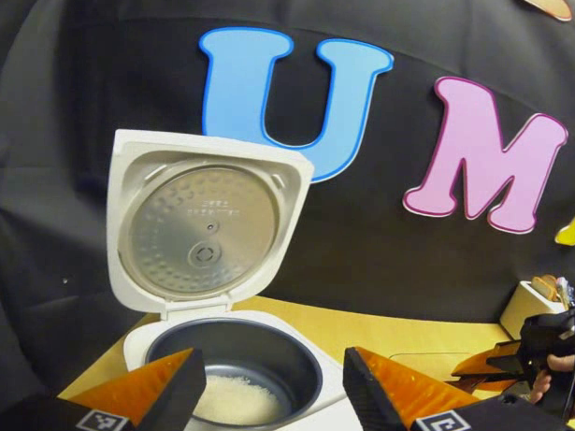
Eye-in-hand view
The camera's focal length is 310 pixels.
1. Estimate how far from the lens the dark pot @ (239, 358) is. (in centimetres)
39.7 centimetres
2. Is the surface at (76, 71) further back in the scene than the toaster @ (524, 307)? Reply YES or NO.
NO
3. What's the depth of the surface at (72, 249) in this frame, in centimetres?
59.0 centimetres
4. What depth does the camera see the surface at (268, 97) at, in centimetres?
48.7 centimetres
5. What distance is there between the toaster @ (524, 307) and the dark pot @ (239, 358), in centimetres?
75.8 centimetres
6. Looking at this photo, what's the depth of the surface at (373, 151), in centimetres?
51.5 centimetres
